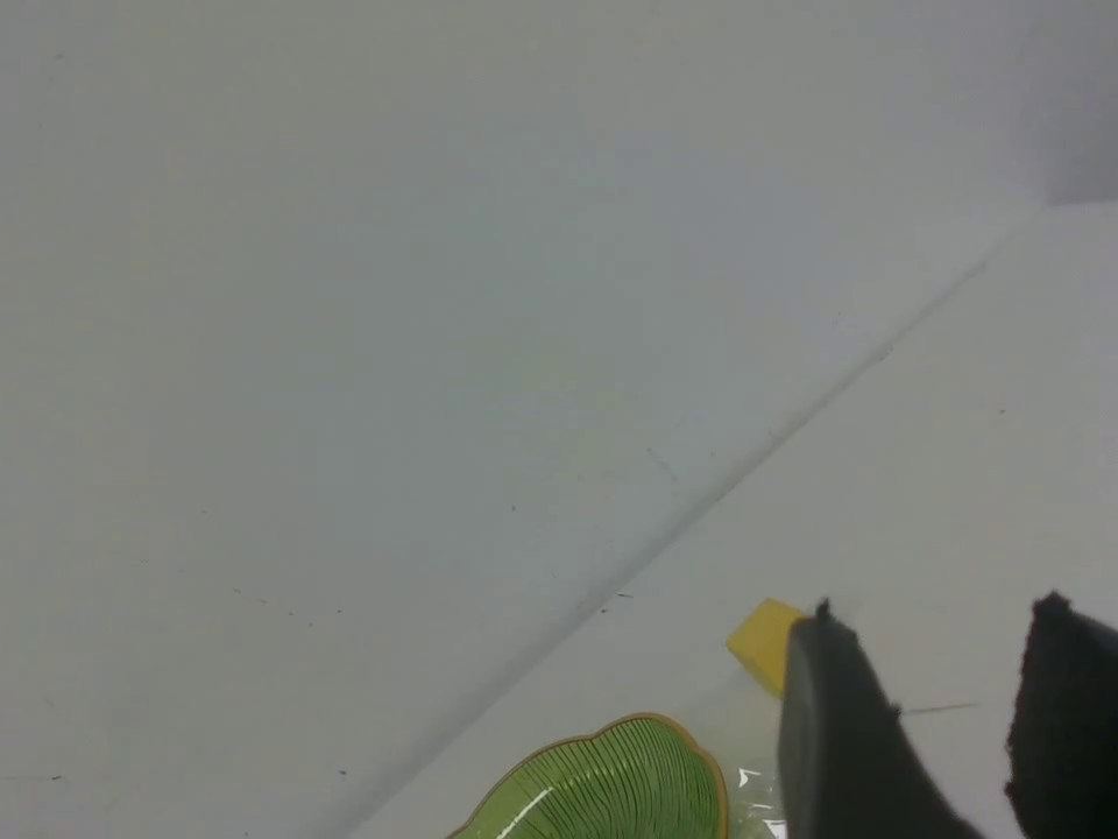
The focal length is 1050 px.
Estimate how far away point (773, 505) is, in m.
0.732
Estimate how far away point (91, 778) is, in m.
0.801
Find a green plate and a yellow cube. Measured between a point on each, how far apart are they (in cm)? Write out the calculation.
Green plate: pixel (624, 782), depth ≈ 54.5 cm
Yellow cube: pixel (759, 639), depth ≈ 53.5 cm
Gap in the image plane ≈ 10.1 cm
Depth gap = 54.5 - 53.5 = 1.0 cm
Distance = √(gap in the image plane² + depth gap²) = √(10.1² + 1.0²) = 10.1 cm
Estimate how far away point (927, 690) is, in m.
0.473
